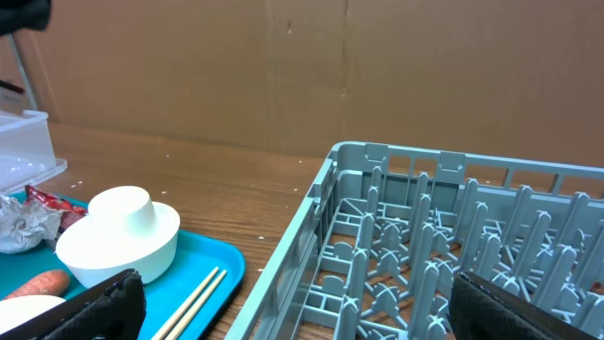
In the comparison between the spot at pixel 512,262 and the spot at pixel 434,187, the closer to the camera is the spot at pixel 512,262.
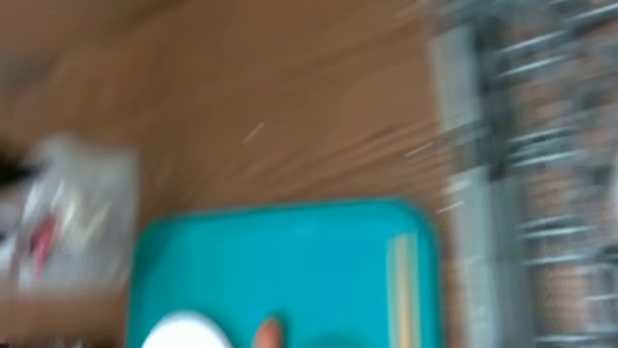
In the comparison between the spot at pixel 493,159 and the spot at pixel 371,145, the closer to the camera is the spot at pixel 493,159.
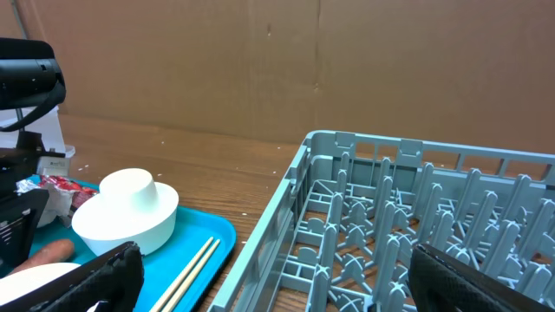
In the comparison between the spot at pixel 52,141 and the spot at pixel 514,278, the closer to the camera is the spot at pixel 514,278.
